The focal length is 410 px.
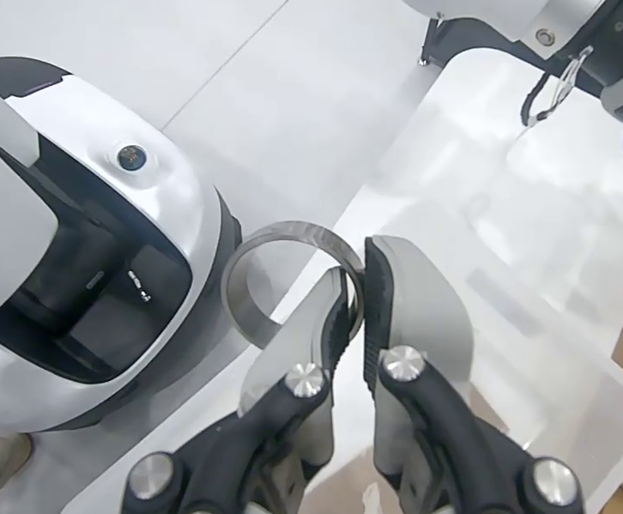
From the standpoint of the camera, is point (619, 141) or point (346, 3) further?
point (346, 3)

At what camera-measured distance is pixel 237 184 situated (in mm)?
1185

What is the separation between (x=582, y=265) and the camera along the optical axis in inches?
13.64

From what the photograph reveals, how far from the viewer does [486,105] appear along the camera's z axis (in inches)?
15.64

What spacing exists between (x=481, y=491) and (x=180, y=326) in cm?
80.6

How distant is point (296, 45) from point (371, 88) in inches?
11.35

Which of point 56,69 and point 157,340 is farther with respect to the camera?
point 56,69

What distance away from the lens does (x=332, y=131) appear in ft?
4.035

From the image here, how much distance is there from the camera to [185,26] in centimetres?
135.3

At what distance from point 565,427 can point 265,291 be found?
0.807 meters

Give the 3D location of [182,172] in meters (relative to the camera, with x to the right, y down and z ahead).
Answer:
(-0.232, -0.157, 0.775)

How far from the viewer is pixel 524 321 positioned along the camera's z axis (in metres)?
0.331

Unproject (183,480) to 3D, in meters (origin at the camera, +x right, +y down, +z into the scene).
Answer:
(-0.022, 0.040, 0.072)

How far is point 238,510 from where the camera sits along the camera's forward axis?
0.210 ft

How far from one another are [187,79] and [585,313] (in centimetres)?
128.8

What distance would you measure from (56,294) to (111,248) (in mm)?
131

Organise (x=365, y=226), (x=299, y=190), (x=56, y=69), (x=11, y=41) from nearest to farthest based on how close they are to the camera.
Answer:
1. (x=365, y=226)
2. (x=56, y=69)
3. (x=299, y=190)
4. (x=11, y=41)

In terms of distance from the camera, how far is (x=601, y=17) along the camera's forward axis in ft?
0.662

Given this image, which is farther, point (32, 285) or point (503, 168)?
point (32, 285)

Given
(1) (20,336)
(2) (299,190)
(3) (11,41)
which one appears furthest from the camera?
(3) (11,41)

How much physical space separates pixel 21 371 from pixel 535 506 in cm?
79.2

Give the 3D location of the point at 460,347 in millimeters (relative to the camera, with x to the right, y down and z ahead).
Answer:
(37, 22, 96)

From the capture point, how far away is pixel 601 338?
0.325 m
